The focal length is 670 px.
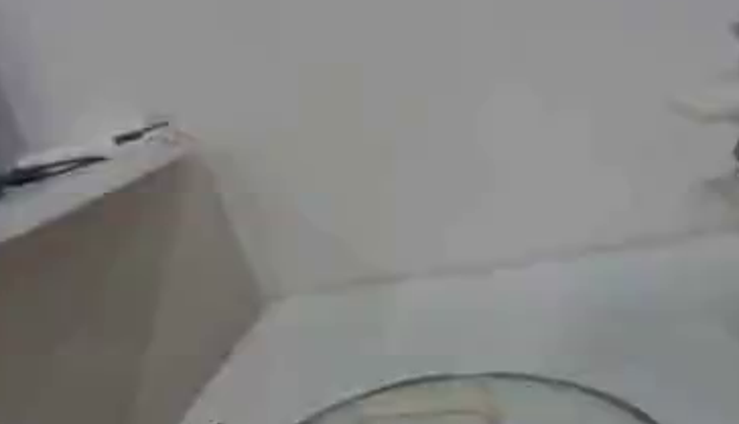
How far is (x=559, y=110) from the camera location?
712 mm

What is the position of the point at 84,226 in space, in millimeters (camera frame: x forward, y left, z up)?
(824, 360, -18)

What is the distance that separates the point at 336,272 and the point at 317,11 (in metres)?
0.29

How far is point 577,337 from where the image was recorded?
55.5 centimetres

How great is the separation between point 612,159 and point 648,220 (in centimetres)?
7.7

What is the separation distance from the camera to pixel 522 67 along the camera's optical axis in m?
0.71

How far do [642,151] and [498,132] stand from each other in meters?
0.15

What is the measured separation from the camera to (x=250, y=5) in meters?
0.73

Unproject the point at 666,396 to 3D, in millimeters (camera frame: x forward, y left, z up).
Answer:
(451, -199, -125)

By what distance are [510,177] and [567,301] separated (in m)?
0.17

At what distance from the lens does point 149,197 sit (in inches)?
31.66

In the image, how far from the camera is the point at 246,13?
2.416 feet

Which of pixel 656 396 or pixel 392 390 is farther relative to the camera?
pixel 392 390

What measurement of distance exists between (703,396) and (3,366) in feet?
2.89

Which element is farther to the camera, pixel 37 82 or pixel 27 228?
pixel 37 82

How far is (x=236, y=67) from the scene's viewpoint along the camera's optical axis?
29.65 inches

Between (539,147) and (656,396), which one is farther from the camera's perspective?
(539,147)

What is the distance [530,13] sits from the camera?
2.271 feet

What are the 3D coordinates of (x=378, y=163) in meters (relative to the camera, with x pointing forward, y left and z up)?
(0.757, -0.009, 0.053)

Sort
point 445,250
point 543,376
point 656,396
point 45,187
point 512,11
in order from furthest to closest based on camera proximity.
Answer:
point 445,250, point 512,11, point 45,187, point 543,376, point 656,396

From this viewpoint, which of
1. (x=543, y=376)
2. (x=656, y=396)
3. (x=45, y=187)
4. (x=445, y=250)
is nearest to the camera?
(x=656, y=396)

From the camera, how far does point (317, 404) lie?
543 mm
